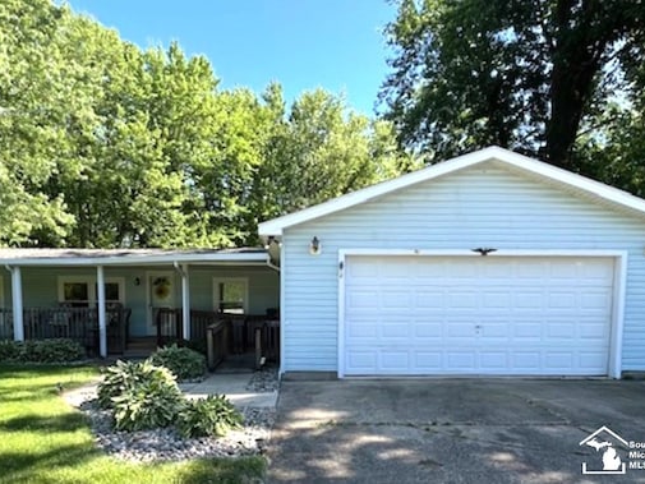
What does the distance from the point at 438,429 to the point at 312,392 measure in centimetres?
219

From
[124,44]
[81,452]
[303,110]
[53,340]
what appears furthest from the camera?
[303,110]

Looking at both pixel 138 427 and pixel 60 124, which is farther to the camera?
pixel 60 124

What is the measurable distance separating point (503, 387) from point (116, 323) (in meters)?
8.77

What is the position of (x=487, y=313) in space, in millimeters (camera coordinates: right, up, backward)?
(2872, -1252, -8141)

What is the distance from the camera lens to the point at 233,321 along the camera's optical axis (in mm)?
10276

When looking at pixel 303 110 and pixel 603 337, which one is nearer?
pixel 603 337

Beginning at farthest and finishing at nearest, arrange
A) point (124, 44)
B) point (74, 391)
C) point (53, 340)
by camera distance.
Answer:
point (124, 44)
point (53, 340)
point (74, 391)

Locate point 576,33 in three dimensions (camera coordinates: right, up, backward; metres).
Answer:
(6.99, 5.74, -12.98)

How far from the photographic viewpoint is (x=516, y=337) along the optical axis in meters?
8.20

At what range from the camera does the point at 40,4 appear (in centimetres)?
1472

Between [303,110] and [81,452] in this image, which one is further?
[303,110]

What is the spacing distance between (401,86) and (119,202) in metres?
13.9

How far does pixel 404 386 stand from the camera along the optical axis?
7.46 m

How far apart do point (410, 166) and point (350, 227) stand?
1923 centimetres

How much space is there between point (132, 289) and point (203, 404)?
875 cm

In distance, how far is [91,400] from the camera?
20.9ft

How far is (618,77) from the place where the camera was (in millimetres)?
15311

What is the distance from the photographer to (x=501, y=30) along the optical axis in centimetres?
1444

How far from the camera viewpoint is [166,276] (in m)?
13.0

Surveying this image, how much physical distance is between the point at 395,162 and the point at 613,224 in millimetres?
19922

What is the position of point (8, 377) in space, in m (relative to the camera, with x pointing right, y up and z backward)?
(-5.68, -2.45, -7.87)

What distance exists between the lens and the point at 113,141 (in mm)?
20671
